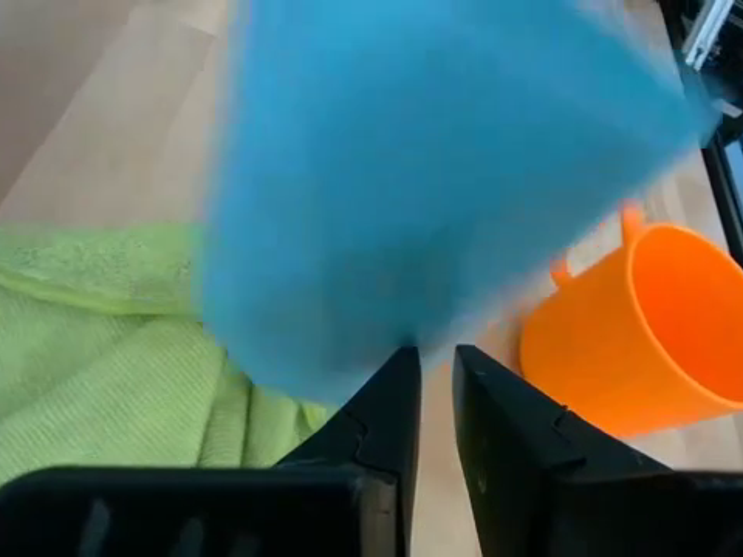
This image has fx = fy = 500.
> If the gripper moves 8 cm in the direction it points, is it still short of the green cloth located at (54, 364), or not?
nope
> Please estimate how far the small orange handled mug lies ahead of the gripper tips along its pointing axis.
approx. 7.7 cm
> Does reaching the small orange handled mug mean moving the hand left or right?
right
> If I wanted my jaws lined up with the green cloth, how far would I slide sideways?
left: 12.7 cm
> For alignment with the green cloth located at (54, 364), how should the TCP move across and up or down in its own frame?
left: 12.7 cm and down: 3.2 cm
